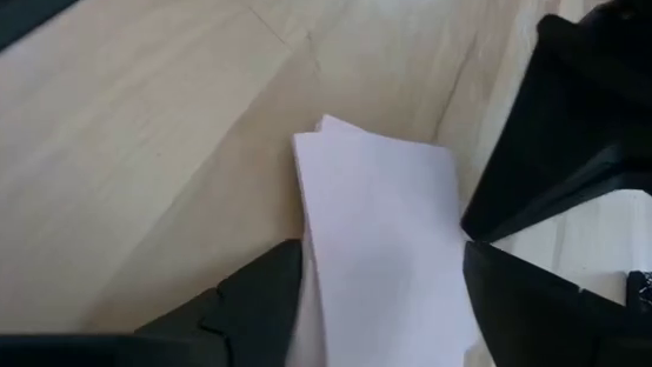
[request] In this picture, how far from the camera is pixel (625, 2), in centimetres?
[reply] about 9.3 centimetres
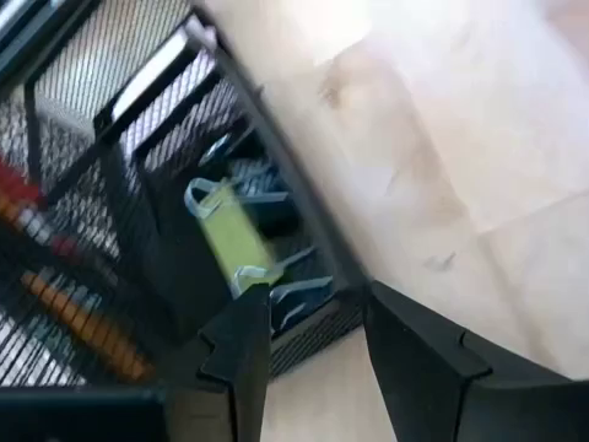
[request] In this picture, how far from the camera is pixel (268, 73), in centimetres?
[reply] about 17.9 centimetres
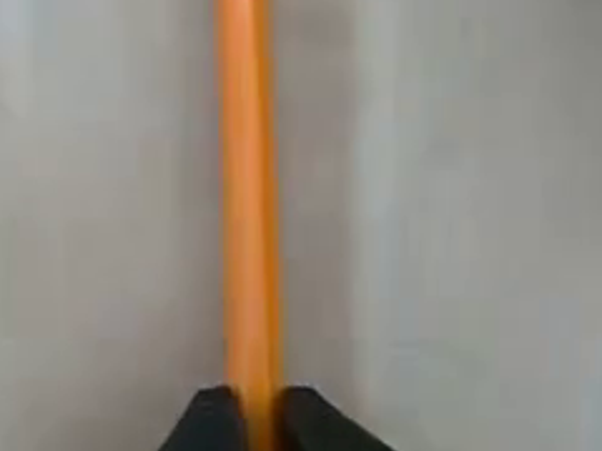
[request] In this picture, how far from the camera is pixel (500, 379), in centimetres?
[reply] about 9.1 centimetres
